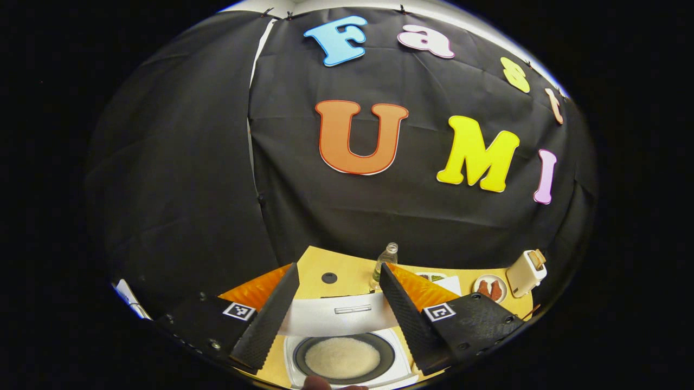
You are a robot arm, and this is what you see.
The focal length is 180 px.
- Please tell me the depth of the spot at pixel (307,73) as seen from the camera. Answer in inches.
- Approximately 18.1 in.
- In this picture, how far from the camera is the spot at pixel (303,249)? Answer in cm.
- Approximately 74.7 cm.
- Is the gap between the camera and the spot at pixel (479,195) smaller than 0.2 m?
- Nope.
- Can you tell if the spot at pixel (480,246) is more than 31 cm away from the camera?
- Yep.
